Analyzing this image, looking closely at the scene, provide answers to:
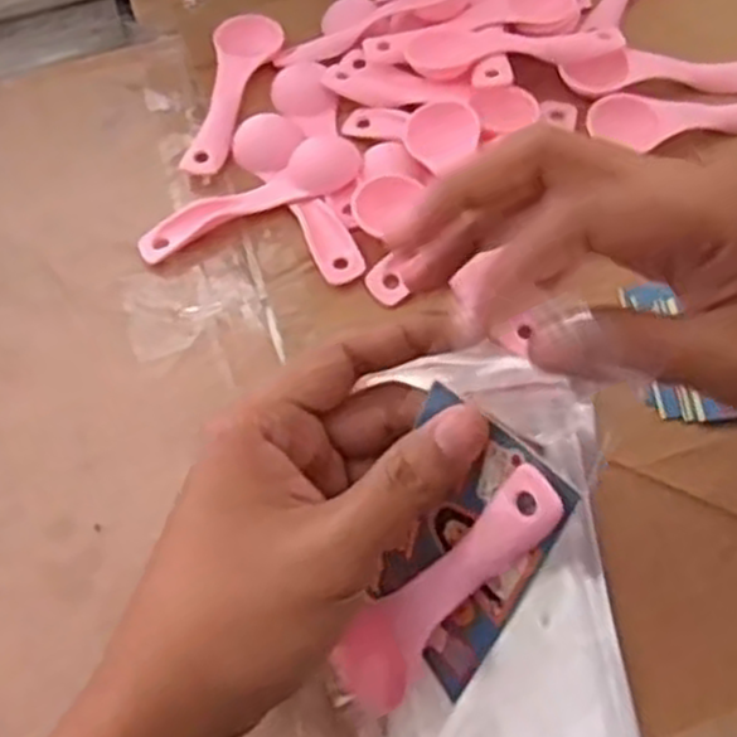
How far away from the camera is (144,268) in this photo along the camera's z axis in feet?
1.526

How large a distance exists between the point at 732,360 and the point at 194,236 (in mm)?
274

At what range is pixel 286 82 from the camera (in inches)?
20.16

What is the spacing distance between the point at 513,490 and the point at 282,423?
7.5cm

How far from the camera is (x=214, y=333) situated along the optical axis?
17.51 inches

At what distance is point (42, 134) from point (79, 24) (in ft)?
0.319

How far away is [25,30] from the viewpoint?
0.567 m

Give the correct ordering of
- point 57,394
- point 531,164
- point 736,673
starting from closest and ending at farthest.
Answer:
1. point 531,164
2. point 736,673
3. point 57,394

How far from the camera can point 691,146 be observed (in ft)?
1.573

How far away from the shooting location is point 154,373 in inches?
17.20

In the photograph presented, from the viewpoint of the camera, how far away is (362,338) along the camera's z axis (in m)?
0.326

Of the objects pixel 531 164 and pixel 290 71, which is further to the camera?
pixel 290 71

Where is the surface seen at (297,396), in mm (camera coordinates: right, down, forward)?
(-22, 8, 322)

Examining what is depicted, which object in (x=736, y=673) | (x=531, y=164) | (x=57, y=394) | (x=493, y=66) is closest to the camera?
(x=531, y=164)

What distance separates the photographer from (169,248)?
18.46 inches

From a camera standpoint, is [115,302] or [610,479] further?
[115,302]

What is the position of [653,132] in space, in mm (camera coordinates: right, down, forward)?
(138, -115, 469)

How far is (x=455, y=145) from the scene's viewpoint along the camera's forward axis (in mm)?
456

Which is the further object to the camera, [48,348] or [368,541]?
[48,348]

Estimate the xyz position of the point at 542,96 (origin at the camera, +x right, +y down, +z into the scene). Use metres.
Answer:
(0.089, -0.140, 0.497)

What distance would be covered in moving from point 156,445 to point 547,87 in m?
0.262

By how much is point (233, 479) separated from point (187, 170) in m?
0.228

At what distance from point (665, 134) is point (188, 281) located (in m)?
0.240
